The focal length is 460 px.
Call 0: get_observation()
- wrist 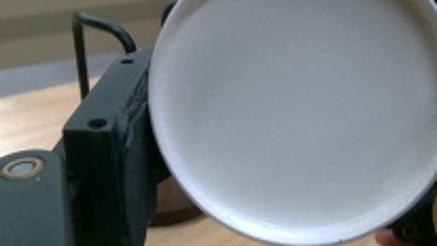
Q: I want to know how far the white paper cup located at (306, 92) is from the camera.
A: 0.088 meters
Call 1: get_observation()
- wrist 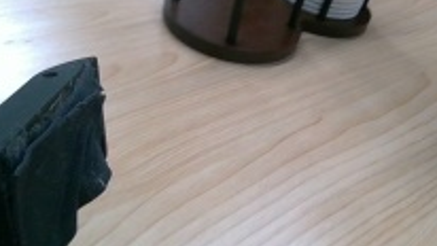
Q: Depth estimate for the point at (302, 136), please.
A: 0.272 meters
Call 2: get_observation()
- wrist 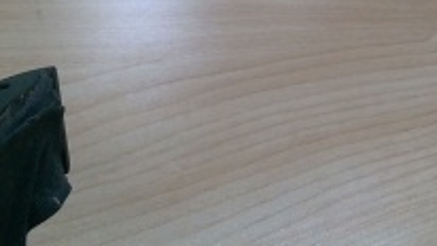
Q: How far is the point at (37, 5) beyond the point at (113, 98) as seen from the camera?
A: 0.028 meters
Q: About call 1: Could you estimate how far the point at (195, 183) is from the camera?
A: 0.228 meters
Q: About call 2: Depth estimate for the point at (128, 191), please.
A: 0.147 meters
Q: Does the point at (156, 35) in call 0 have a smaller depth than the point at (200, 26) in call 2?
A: no
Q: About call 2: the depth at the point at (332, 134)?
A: 0.184 meters
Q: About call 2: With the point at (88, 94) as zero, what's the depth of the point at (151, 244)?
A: -0.035 meters
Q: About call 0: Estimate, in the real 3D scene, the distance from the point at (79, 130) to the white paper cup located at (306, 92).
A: 0.042 meters
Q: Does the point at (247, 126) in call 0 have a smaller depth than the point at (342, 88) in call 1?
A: yes
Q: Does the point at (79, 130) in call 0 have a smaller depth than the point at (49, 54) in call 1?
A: yes
